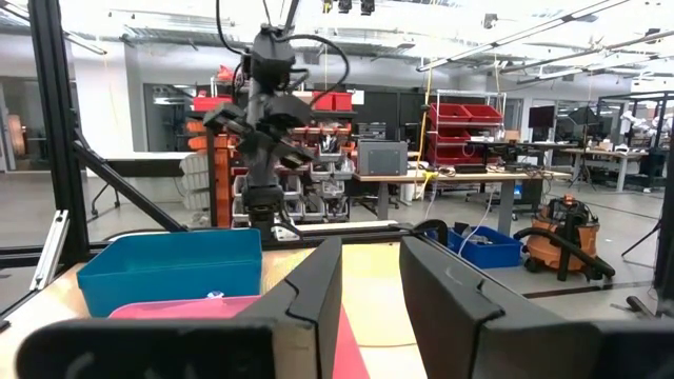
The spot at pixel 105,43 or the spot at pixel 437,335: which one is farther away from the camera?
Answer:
spot at pixel 105,43
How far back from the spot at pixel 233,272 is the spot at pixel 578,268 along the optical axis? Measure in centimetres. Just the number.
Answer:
186.4
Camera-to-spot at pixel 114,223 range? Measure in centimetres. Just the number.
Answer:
327.3
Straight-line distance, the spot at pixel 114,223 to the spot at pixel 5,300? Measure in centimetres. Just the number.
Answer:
318.4
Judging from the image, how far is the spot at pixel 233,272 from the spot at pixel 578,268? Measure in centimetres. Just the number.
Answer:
265.8
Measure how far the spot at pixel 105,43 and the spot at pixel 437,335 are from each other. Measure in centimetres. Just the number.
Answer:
558.4
